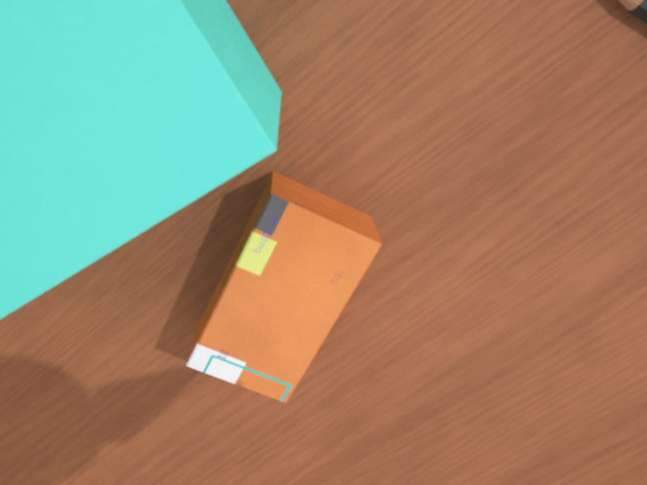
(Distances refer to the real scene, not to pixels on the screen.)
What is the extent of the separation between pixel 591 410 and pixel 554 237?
0.350 feet

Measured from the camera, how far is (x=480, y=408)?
28.3cm

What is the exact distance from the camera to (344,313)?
25.5 centimetres

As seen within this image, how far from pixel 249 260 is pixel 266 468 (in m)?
0.146

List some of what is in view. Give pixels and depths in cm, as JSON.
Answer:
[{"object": "box", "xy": [283, 288], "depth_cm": 21.3}, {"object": "block", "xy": [41, 154], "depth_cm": 12.2}]

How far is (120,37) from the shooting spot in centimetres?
11.3

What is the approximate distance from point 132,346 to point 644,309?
247 millimetres

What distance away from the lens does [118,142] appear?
12.2 centimetres

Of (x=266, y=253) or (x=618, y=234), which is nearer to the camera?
(x=266, y=253)

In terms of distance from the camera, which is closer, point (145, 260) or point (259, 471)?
point (145, 260)

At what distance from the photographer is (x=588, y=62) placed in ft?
0.704

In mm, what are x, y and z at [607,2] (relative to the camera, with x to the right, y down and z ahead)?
(106, -90, 206)

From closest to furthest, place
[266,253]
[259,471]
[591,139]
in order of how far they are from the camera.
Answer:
[266,253] < [591,139] < [259,471]

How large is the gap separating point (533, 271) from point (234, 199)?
141 mm

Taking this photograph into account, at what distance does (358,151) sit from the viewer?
0.732 ft

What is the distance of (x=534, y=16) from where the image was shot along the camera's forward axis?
0.677ft

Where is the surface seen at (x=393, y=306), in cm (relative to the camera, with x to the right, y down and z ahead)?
(3.3, 3.0, 25.5)

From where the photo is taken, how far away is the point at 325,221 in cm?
20.2
